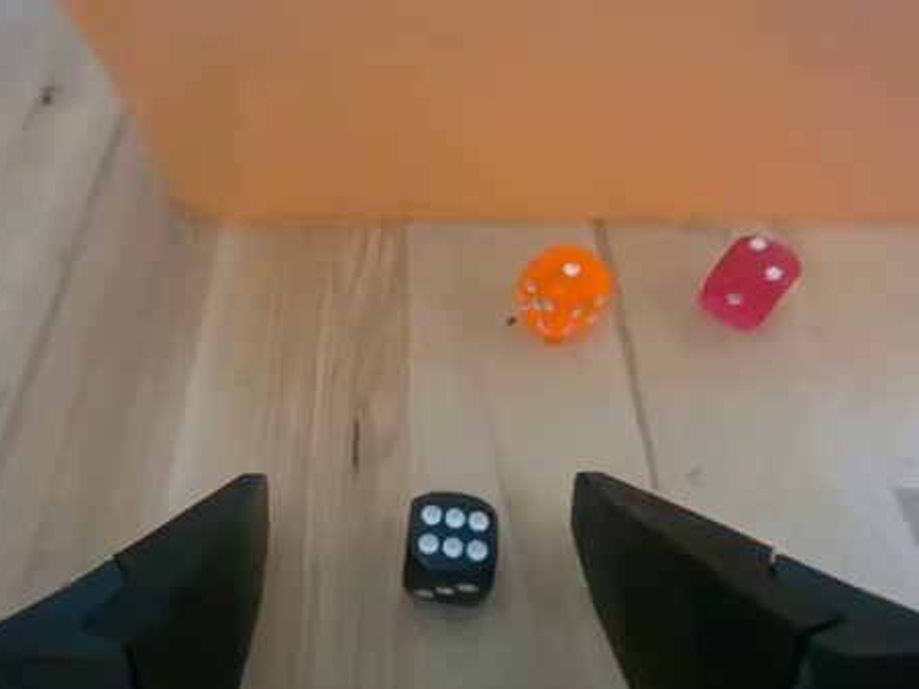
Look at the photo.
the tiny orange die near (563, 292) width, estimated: 2.0 centimetres
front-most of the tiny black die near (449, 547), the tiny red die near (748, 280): the tiny black die
